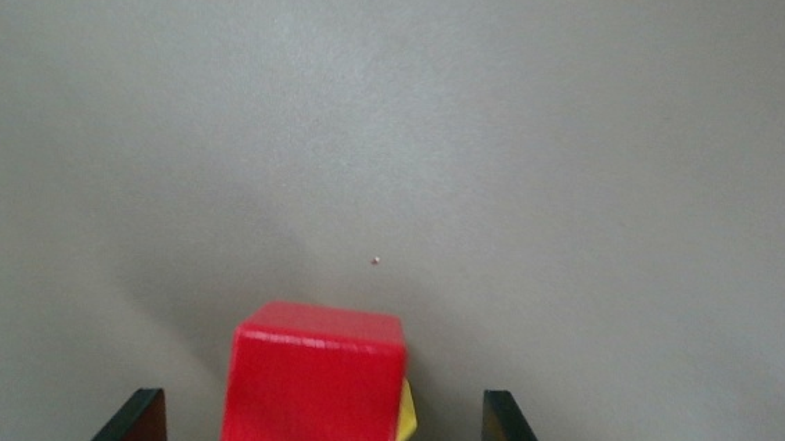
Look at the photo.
### Before approaching the small deep red matte cube, how far must I move horizontally and vertically to be lined up in mm? Answer in JSON. Count left and down as positive.
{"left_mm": 2, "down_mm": -14}

